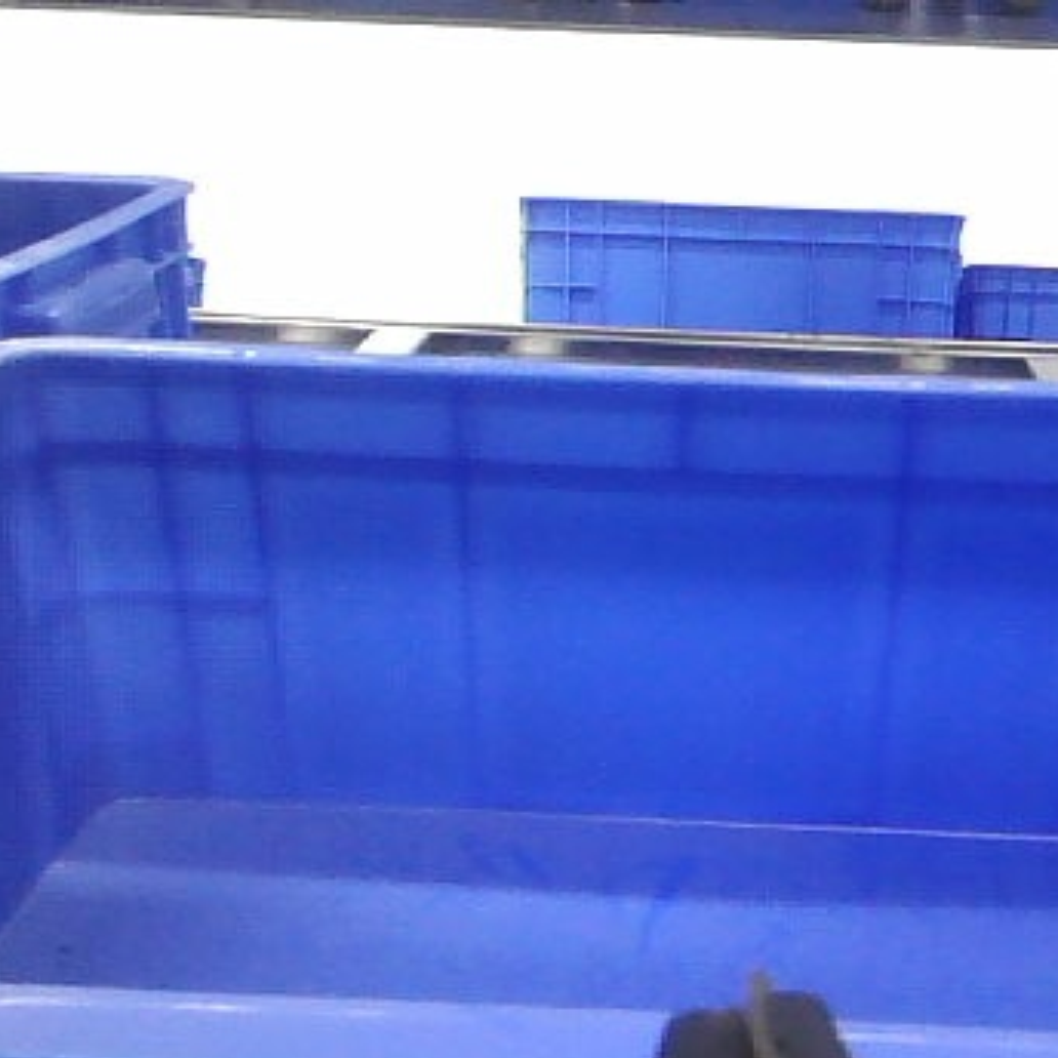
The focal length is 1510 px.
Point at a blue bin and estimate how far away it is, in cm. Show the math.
Pixel: (616, 262)
Edges: (525, 259), (958, 277)
Apparent span = sqrt((958 - 525)^2 + (277 - 259)^2) = 433 px
True span ≈ 42.6 cm
Distance = focal length * true span / apparent span = 1510 * 42.6 / 433 = 148.6 cm
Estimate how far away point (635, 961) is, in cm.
46.2
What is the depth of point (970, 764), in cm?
51.5
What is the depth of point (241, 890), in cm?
48.4
